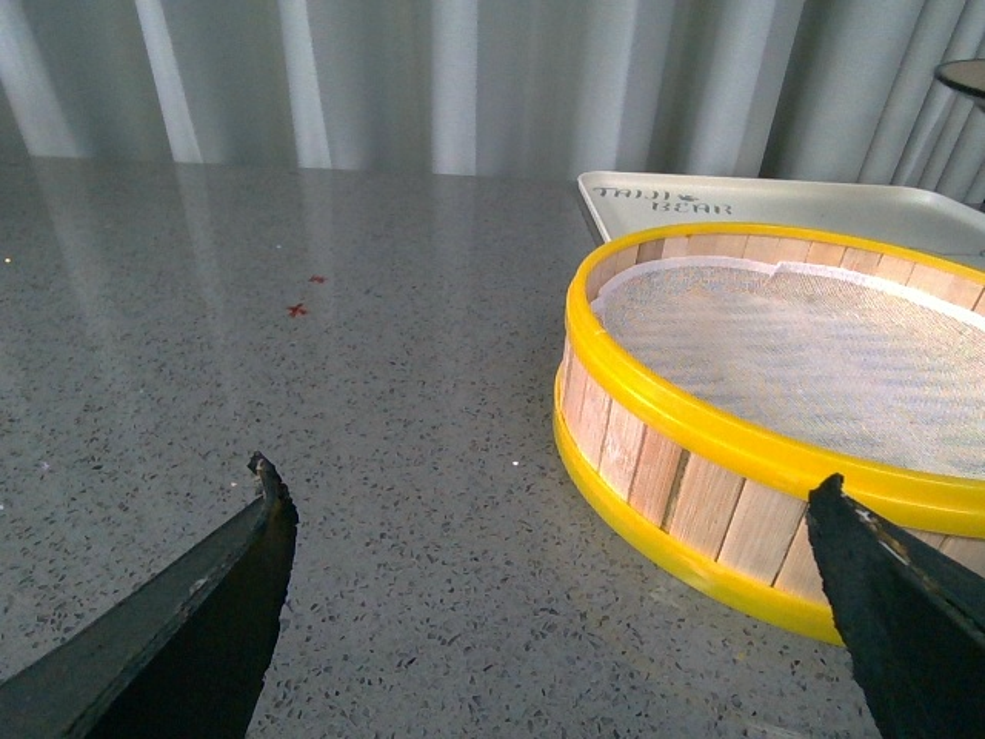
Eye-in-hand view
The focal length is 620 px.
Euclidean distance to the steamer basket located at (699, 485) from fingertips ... 11 centimetres
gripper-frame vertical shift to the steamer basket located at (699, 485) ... 6 centimetres down
